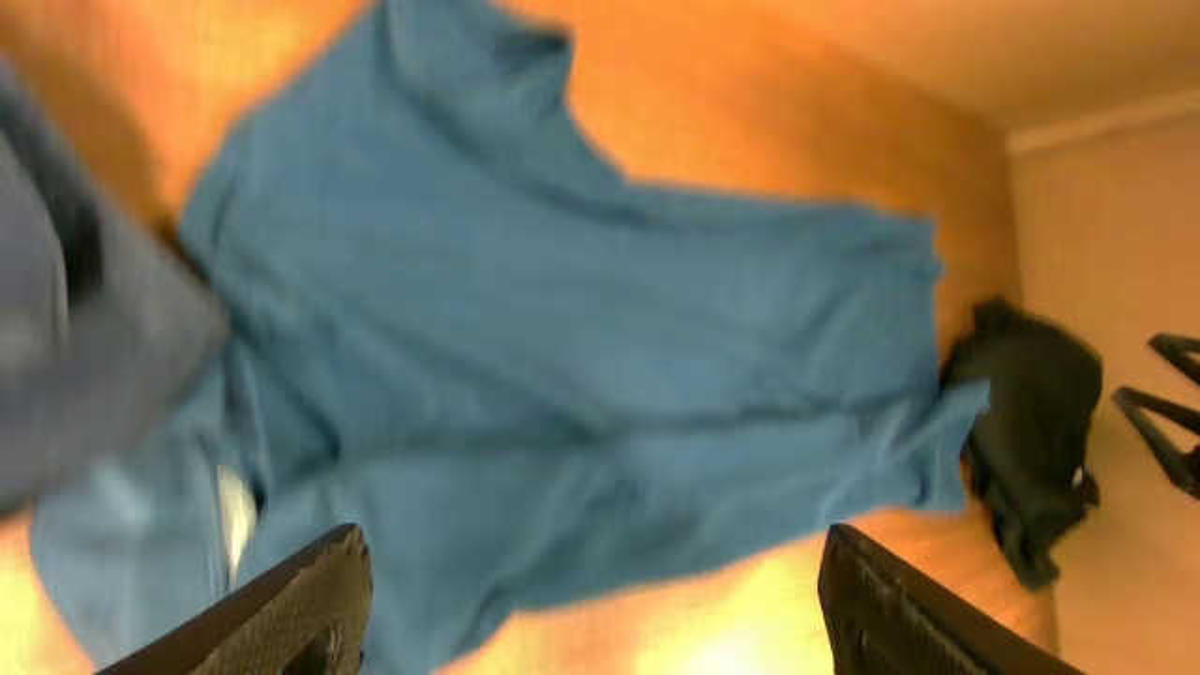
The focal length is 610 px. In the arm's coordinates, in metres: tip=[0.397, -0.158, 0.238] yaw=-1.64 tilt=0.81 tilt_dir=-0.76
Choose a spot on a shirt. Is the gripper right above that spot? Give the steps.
Shirt: pixel (561, 338)
Spot straight below the gripper: (317, 464)
Gap right in the picture ≈ 0.139 m
Gap up in the picture ≈ 0.076 m
Picture right, in the arm's axes = (cos(yaw), sin(yaw)) = (cos(-1.64), sin(-1.64)) = (-0.069, -0.998)
Picture up, in the arm's axes = (-sin(yaw), cos(yaw)) = (0.998, -0.069)
Move = gap right * picture right + gap up * picture up = 0.139 * (-0.069, -0.998) + 0.076 * (0.998, -0.069) = (0.066, -0.144) m
Target = tip + move = (0.397, -0.158) + (0.066, -0.144) = (0.463, -0.302) m
Length of the move = sqrt(0.066^2 + (-0.144)^2) = 0.158 m
Lined up (within 0.02 m)? 0.158 >= 0.02, so no
